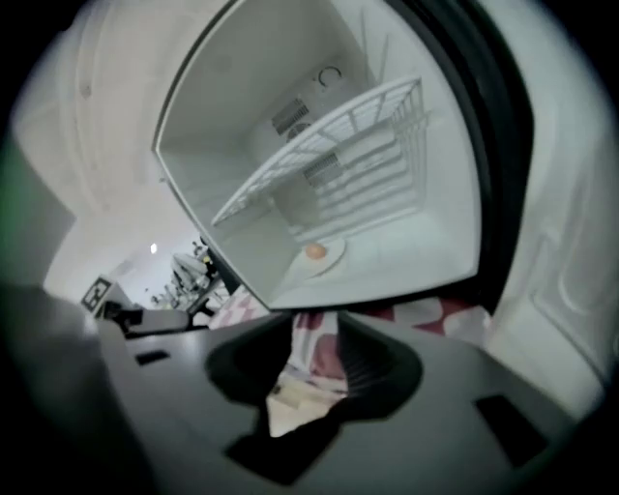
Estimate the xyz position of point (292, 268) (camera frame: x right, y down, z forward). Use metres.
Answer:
(-0.052, 0.062, 0.374)

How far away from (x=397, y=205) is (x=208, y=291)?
1389mm

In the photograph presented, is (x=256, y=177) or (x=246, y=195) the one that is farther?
(x=246, y=195)

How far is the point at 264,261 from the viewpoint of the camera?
32.2 cm

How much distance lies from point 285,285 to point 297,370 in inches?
6.98

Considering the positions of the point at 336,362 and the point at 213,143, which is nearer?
the point at 336,362

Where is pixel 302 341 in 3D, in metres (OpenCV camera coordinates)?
(-0.019, 0.178, 0.237)

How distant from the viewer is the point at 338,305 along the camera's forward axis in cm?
22.8

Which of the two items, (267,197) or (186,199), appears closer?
(186,199)

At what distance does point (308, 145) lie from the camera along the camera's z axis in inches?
6.20

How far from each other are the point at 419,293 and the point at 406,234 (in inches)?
4.65

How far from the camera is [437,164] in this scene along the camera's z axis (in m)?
0.127

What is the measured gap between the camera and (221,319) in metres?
0.474

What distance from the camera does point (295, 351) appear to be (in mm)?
224

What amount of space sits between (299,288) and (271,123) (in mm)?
381

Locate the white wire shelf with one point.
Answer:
[334, 130]

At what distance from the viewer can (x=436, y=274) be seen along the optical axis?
151 mm

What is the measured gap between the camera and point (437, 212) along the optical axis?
0.611 feet
